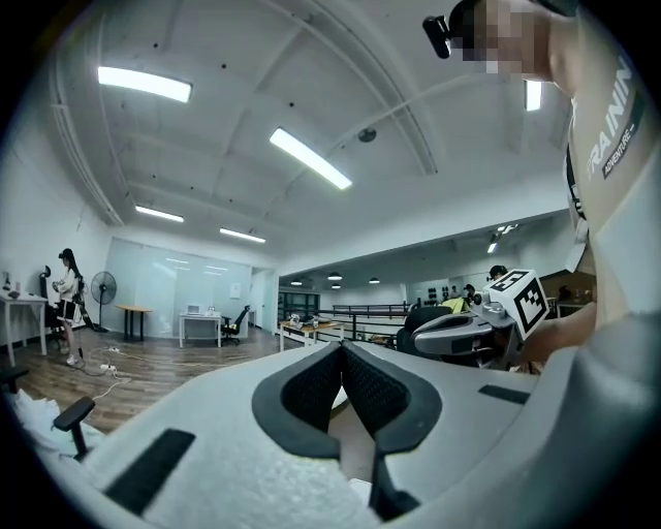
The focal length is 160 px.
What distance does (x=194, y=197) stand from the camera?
2.96 metres

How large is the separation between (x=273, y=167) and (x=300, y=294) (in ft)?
12.22

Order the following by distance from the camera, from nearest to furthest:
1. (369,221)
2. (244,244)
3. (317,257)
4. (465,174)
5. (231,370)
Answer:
(231,370) < (465,174) < (369,221) < (317,257) < (244,244)

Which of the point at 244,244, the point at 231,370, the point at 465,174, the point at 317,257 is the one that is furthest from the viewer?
the point at 244,244

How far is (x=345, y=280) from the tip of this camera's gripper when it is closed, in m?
4.78

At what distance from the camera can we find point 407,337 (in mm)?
974

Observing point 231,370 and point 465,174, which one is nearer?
point 231,370

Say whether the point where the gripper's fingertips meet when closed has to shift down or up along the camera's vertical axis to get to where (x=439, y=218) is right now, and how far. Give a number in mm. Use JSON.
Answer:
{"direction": "up", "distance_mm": 802}

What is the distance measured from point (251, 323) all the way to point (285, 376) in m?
6.58

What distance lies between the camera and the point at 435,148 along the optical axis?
1.86 m

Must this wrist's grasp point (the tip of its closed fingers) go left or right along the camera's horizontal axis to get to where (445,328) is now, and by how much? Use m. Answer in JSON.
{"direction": "right", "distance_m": 0.155}

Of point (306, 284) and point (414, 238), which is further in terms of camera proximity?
point (306, 284)

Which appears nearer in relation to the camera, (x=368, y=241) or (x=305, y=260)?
(x=368, y=241)

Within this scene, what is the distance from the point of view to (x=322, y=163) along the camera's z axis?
1.74 meters

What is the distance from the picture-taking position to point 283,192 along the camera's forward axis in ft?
10.81

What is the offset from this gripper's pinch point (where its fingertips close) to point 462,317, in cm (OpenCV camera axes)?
(19.1, 3.0, 8.7)

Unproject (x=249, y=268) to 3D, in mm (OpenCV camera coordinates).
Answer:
(-2801, 127, 4761)

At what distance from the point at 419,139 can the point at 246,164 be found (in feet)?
10.12

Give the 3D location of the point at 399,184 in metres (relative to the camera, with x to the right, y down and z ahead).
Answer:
(1.270, -1.578, 2.760)

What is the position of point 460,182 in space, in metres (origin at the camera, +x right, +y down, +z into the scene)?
(2.085, -1.366, 2.008)

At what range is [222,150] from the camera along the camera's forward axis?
2.11 meters

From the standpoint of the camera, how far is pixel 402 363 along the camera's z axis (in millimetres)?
71

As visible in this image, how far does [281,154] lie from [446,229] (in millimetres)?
3078

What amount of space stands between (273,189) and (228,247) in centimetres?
253.9

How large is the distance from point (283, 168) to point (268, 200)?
1.19 metres

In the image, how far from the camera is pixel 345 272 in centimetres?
487.6

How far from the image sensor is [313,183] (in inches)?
121.01
